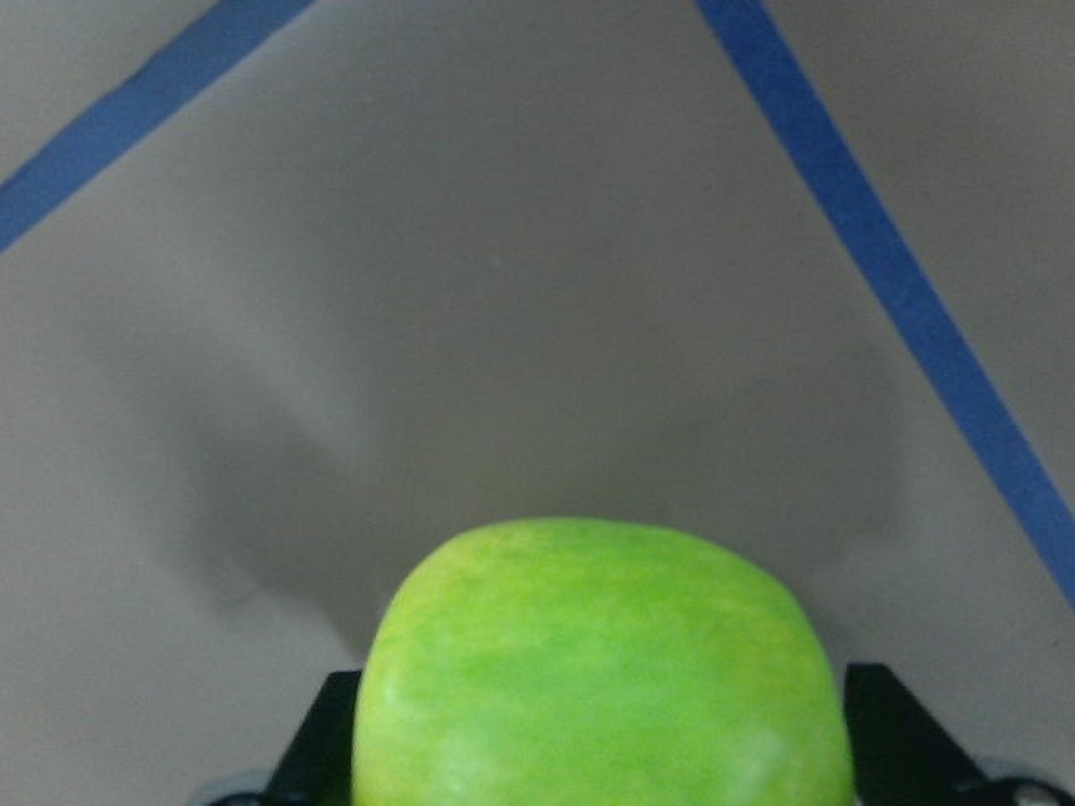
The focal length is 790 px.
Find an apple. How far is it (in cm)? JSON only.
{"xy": [565, 662], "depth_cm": 13.2}
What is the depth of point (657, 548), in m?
0.151
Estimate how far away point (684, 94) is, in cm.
15.1
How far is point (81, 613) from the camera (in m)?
0.177
